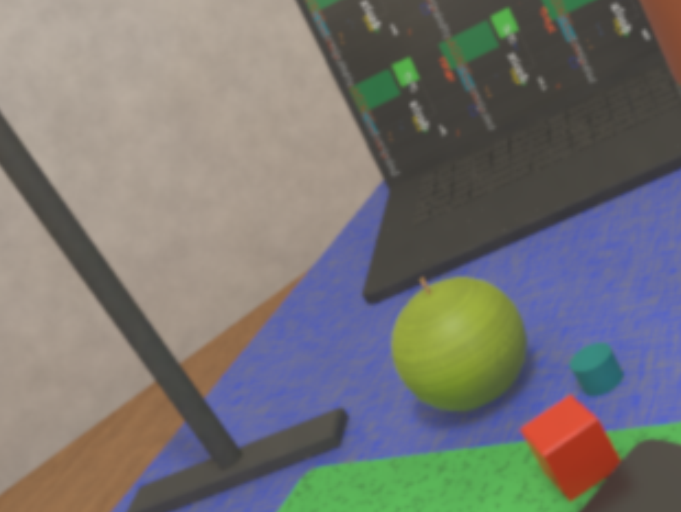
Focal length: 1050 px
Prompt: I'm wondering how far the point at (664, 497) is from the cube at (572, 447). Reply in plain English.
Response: A string stretched from the cube at (572, 447) to the point at (664, 497) would measure 2.0 inches.

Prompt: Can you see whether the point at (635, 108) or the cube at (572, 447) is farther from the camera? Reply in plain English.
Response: Of the point at (635, 108) and the cube at (572, 447), the more remote from the camera is the point at (635, 108).

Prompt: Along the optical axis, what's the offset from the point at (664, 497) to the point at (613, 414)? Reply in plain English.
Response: Along the optical axis, the point at (613, 414) is offset behind the point at (664, 497) by 3.4 inches.

